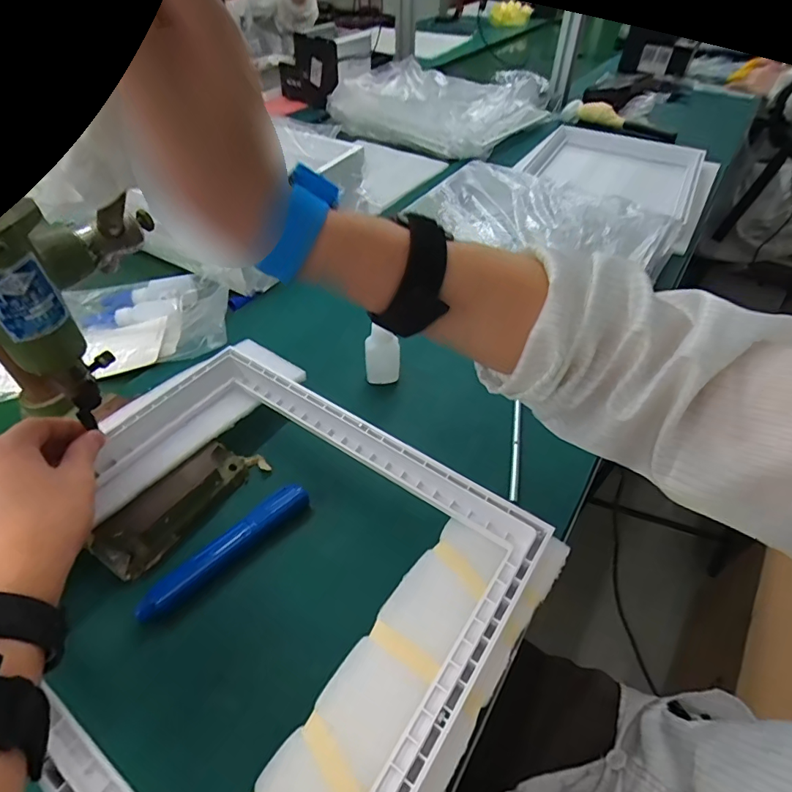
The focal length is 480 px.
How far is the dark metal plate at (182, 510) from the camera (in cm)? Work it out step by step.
Edges: (110, 570), (256, 454)
Real size across the line of sight ≈ 15.5 cm
Apparent size = √((256 - 110)² + (570 - 454)²) = 186 px
Depth = focal length · real size / apparent size = 480 · 15.5 / 186 = 40.0 cm
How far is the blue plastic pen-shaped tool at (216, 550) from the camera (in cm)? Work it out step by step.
Edges: (136, 619), (306, 489)
Real size across the line of sight ≈ 16.8 cm
Apparent size = √((306 - 136)² + (619 - 489)²) = 214 px
Depth = focal length · real size / apparent size = 480 · 16.8 / 214 = 37.7 cm
